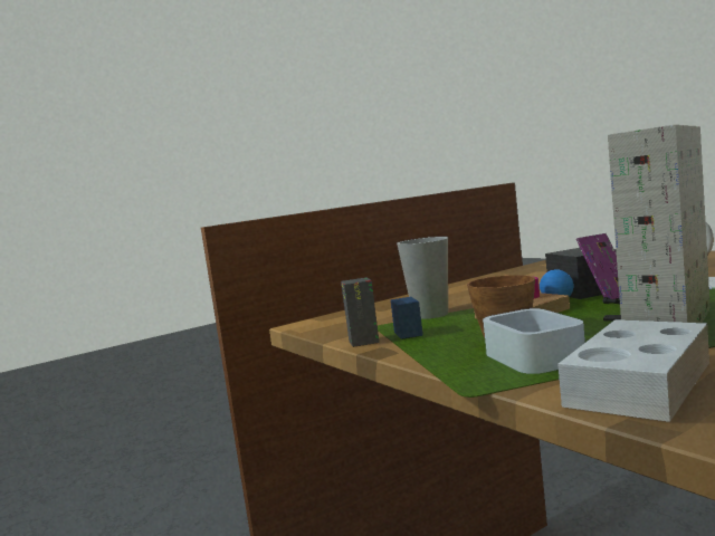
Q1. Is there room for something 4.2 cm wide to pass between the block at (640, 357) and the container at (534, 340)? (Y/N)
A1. N

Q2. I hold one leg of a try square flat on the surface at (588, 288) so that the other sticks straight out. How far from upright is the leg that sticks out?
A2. 90°

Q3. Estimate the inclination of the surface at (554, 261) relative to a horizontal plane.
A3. 90°

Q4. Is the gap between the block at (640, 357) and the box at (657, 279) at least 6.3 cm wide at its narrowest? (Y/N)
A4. N

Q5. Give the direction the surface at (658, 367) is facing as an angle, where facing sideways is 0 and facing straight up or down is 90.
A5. 88°

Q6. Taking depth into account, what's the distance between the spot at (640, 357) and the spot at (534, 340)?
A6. 11.5 cm

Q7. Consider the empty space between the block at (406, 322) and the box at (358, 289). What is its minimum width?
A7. 2.7 cm

